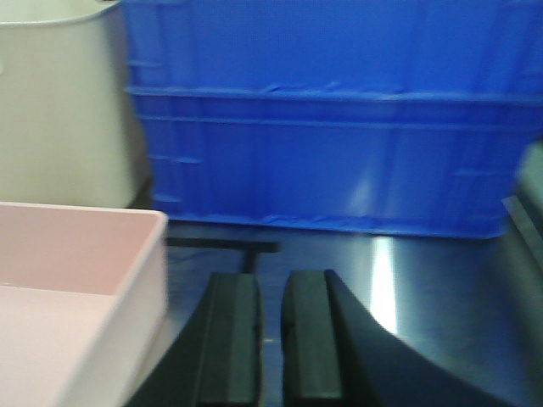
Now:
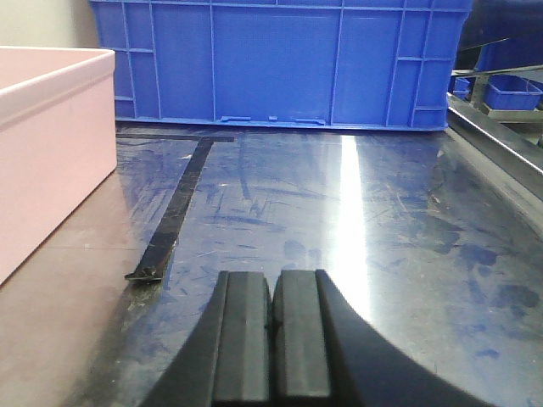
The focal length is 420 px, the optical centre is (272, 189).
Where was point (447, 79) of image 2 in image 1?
[505, 190]
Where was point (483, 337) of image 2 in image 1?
out of view
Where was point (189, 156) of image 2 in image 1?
hidden
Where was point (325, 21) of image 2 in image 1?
[377, 138]
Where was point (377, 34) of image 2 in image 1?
[432, 151]
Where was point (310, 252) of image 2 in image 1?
out of view
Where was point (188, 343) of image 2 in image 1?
on the gripper
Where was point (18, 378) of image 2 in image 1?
out of view
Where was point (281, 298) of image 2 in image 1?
on the gripper
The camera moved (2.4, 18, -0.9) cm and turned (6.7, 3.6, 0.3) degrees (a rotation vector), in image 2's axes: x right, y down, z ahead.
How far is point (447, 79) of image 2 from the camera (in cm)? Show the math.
In image 1: (505, 190)
Lens distortion: small
Corrected for the turn = (505, 190) rotated by (-6.7, -3.6, -0.3) degrees = (473, 237)
Shift in y = 237 − 79 = 158 px
Pixels from centre = 237 − 189 = 48 px
Depth = (focal length × move down − pixels from centre × move ahead) ÷ shift = (420 × 18 − 48 × (-0.9)) ÷ 158 = (7560 − (-43.2)) ÷ 158 = 7603.2 ÷ 158 = 48.1 cm
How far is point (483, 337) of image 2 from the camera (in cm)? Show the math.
In image 1: out of view, so can't triangulate
Depth ≈ 21.7 cm
